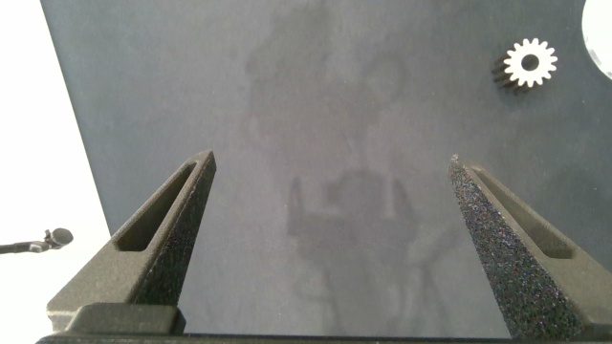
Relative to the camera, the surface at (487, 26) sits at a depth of 29.7 cm.
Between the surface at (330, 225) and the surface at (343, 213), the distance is 1.9 cm.
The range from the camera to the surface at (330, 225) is 32.5 cm.
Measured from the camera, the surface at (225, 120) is 33.7 cm away.
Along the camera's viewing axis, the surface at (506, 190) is 10.2 cm out.
